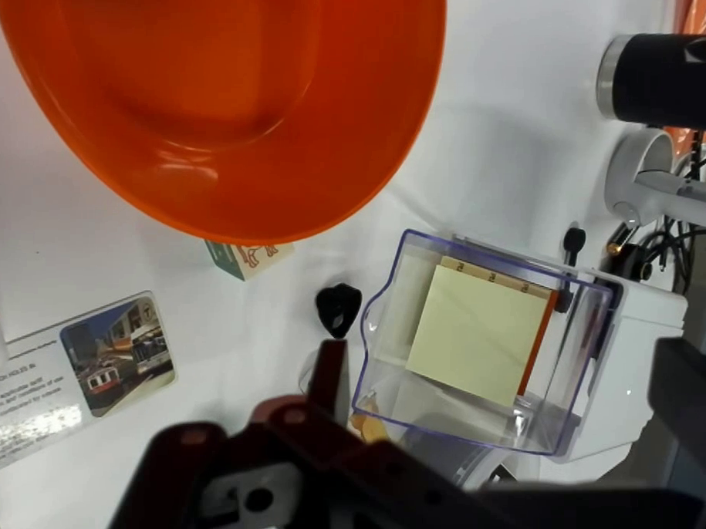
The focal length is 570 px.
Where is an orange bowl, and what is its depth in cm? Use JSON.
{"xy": [222, 116], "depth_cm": 26.6}
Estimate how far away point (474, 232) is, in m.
0.435
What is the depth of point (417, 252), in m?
0.397
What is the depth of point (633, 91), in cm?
47.3
